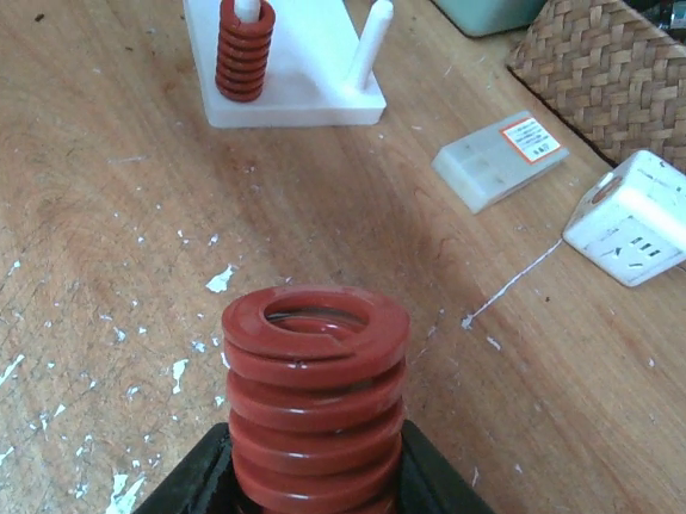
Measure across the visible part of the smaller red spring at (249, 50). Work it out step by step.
Real span ≈ 2.8 cm
Opposite edges: (217, 49), (267, 52)
Span in the image = sqrt((267 - 217)^2 + (52 - 49)^2) = 50 px
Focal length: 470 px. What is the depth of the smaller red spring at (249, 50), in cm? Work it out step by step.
Depth = focal length * real span / span in the image = 470 * 2.8 / 50 = 26.3 cm
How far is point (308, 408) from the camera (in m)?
0.061
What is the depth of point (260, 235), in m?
0.264
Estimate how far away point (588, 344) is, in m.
0.283
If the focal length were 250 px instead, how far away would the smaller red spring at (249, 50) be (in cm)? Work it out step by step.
Depth = focal length * real span / span in the image = 250 * 2.8 / 50 = 14.0 cm
